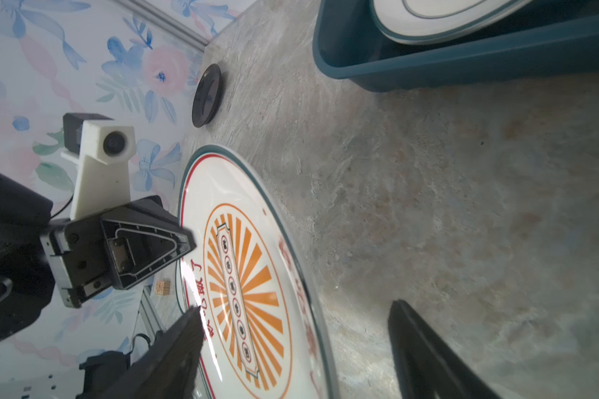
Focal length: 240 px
I need to move sideways to line up with the dark teal plastic bin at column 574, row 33, and the move is 122 mm to the right.
The z-distance from the camera to the dark teal plastic bin is 103 mm.
